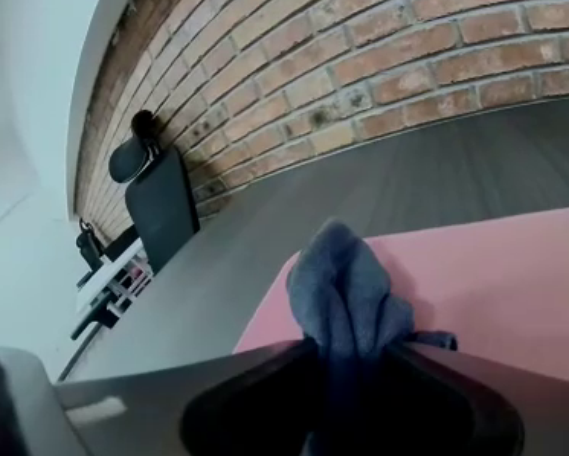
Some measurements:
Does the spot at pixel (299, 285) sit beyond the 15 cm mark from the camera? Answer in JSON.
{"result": false}
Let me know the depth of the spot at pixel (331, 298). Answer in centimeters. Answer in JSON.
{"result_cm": 10.6}
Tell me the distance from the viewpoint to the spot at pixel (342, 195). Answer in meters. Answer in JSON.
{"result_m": 0.305}
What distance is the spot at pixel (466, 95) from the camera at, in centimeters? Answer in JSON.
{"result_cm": 28.8}
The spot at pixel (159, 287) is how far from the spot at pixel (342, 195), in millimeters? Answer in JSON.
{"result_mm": 366}
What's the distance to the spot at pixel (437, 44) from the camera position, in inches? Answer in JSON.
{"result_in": 10.6}
